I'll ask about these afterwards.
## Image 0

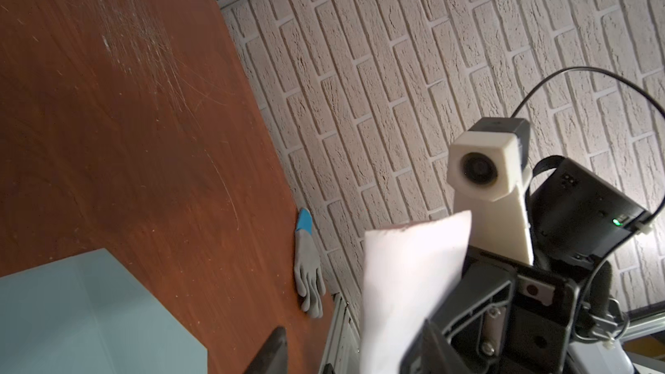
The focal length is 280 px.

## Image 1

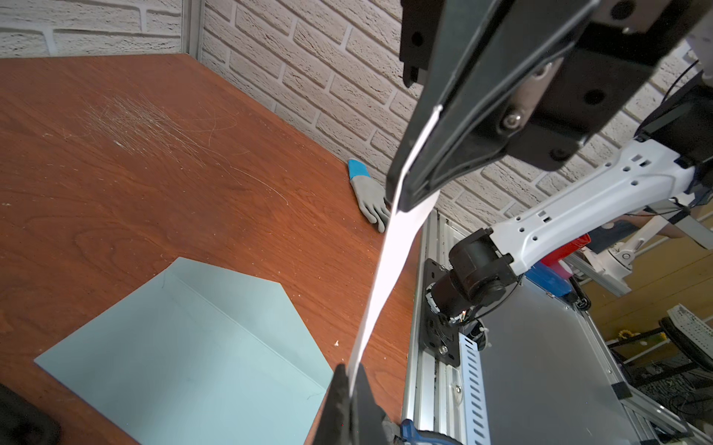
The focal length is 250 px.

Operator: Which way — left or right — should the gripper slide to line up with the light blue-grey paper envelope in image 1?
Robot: left
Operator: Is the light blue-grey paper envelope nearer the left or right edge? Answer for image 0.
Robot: left
